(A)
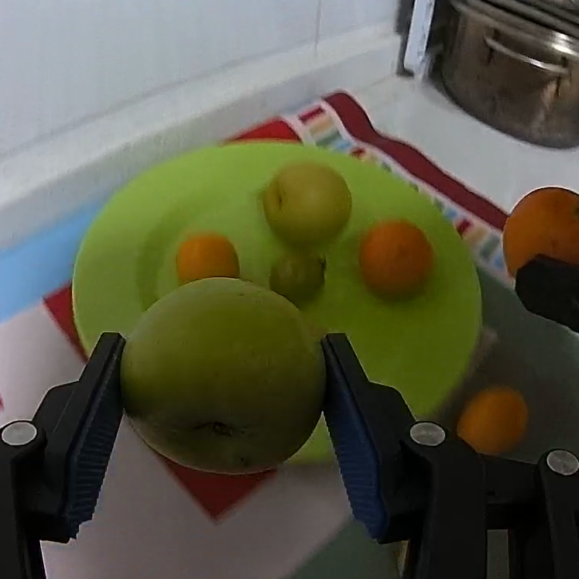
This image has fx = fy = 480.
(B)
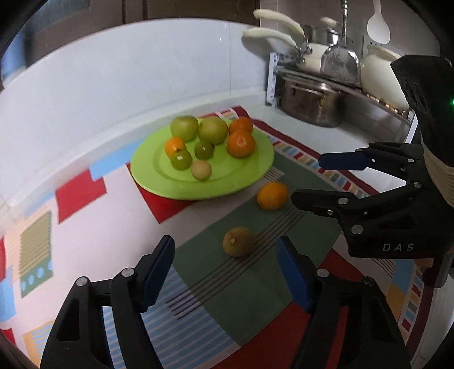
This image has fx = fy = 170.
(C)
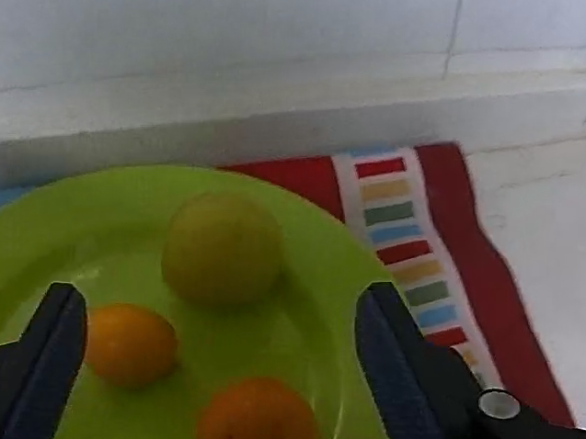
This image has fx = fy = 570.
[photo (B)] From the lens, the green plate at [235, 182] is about 20.8cm away.
